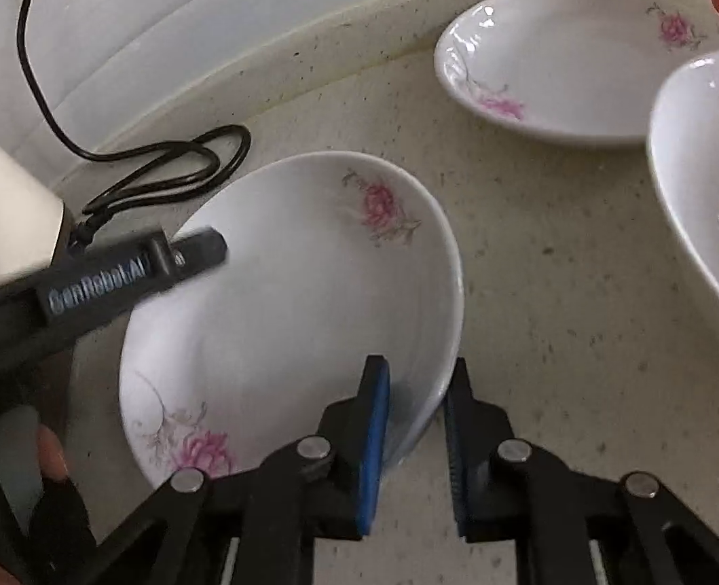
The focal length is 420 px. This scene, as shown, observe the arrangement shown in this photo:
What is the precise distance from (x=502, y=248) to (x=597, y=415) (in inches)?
2.73

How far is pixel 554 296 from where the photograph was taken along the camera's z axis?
129 mm

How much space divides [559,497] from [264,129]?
0.856ft

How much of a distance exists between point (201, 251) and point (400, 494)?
12.0cm

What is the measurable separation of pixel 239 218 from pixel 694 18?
256mm

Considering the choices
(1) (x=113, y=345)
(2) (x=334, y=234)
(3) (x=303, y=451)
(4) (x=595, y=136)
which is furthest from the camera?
(1) (x=113, y=345)

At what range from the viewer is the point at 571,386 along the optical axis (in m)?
0.114

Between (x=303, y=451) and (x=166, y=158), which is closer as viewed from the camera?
(x=303, y=451)

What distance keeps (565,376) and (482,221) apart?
0.225 ft

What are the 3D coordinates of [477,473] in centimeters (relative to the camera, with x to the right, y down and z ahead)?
(2.2, 3.6, 7.5)

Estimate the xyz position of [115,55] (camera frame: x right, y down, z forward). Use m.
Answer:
(-0.192, -0.172, 0.239)

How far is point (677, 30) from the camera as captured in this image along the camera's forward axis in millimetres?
141

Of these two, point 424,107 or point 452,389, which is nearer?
point 452,389

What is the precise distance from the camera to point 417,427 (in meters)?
0.106

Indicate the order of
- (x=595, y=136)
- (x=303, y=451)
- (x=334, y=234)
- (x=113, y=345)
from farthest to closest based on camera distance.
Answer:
1. (x=113, y=345)
2. (x=334, y=234)
3. (x=595, y=136)
4. (x=303, y=451)

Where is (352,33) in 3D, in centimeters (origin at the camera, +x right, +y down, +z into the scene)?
(-1.0, -16.8, 23.6)

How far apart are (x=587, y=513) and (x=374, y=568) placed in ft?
0.299

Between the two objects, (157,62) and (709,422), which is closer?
(709,422)

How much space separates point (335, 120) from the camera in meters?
0.227

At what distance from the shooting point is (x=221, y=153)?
0.262 metres

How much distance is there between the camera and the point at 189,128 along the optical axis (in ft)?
0.940

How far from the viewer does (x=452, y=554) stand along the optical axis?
0.117 meters

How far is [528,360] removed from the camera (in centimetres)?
12.4
